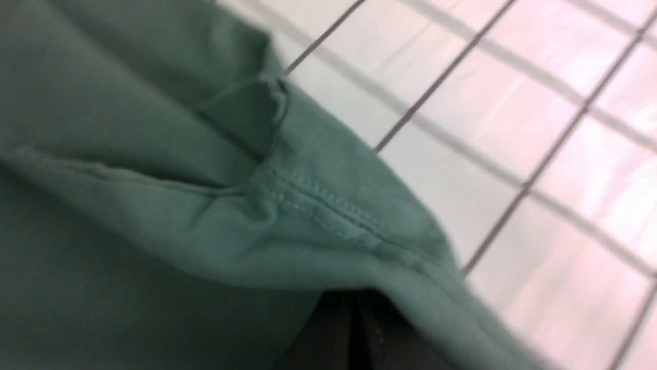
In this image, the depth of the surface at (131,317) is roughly 0.156 m.
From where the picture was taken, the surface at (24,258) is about 0.159 m away.
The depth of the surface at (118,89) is 0.178 m.
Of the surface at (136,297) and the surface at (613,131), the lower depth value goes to the surface at (136,297).
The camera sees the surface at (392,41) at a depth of 0.239 m.
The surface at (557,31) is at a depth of 0.244 m.
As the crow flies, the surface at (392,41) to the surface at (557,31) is 0.087 m.
